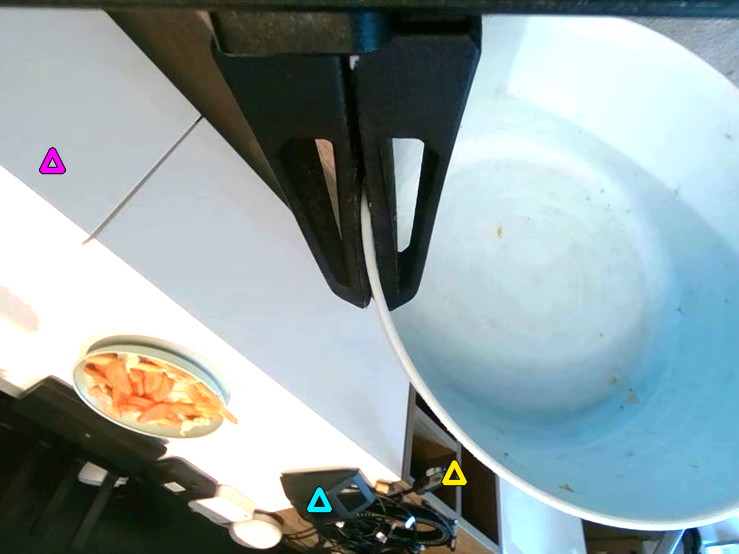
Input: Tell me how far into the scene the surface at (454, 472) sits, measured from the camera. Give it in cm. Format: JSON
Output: {"answer_cm": 96.6}
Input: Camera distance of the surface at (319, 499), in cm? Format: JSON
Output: {"answer_cm": 79.0}
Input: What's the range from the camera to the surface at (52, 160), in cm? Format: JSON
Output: {"answer_cm": 52.7}
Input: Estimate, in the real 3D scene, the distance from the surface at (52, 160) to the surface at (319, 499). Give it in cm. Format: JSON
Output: {"answer_cm": 59.2}
